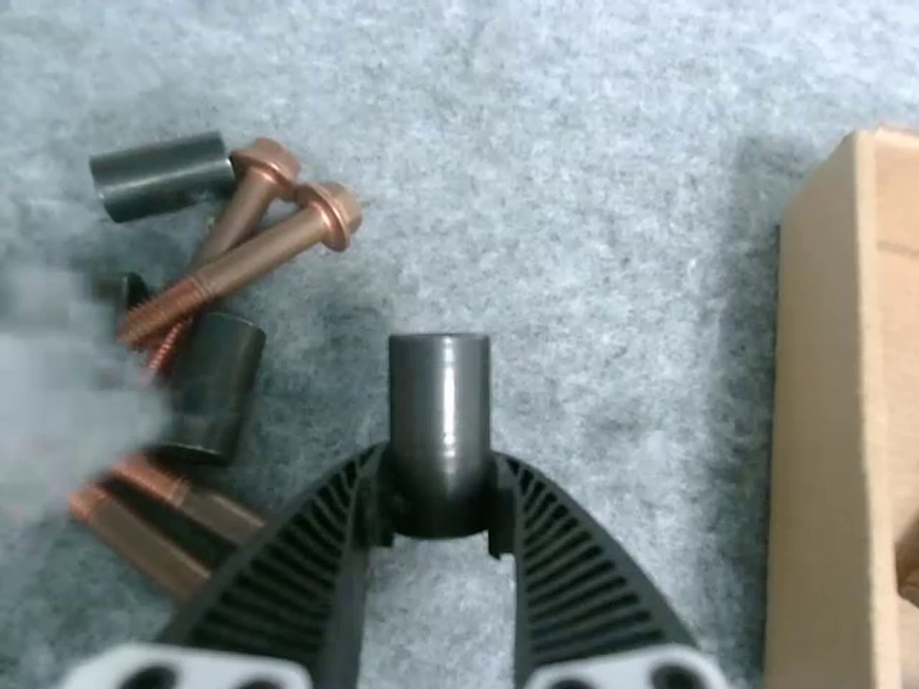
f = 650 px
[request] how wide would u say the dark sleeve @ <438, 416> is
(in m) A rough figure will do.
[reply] 0.02 meters.
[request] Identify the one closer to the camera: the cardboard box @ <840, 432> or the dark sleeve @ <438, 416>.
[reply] The dark sleeve.
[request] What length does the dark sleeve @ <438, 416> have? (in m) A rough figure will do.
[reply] 0.04 meters.
